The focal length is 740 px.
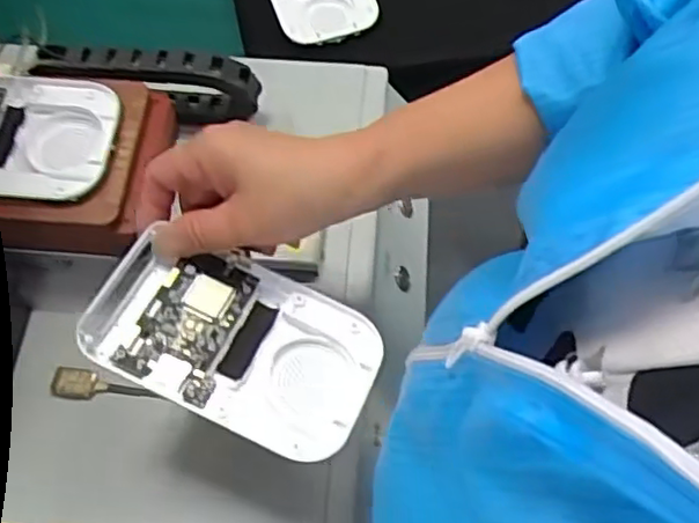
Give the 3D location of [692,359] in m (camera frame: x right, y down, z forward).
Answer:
(0.088, 0.025, 0.189)

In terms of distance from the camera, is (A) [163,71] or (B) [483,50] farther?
(B) [483,50]

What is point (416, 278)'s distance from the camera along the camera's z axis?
2.039 feet

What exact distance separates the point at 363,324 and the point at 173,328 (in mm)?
114

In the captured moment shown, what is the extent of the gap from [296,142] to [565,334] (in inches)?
8.98

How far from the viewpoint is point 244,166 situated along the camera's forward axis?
423mm

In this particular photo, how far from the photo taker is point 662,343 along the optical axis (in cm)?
20.0

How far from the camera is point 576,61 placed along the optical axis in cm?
39.0

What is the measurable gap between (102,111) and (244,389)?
0.266 m

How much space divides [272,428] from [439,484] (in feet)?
0.485

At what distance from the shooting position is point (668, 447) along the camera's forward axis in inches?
5.70

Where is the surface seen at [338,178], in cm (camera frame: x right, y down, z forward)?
(-0.6, -4.7, 41.6)

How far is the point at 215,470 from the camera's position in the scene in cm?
49.4

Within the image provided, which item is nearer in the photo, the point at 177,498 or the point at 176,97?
the point at 177,498

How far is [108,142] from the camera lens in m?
0.554

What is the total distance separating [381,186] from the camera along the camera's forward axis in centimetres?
42.2

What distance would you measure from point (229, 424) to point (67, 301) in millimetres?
232

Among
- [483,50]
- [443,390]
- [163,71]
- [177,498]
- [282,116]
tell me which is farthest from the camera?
[483,50]

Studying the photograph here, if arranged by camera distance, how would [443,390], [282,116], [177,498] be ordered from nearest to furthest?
[443,390]
[177,498]
[282,116]

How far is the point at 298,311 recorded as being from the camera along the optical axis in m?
0.452

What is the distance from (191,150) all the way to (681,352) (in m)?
0.309

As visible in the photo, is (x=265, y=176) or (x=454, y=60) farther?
(x=454, y=60)

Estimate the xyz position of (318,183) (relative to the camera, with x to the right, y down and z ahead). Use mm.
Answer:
(-17, -44, 418)
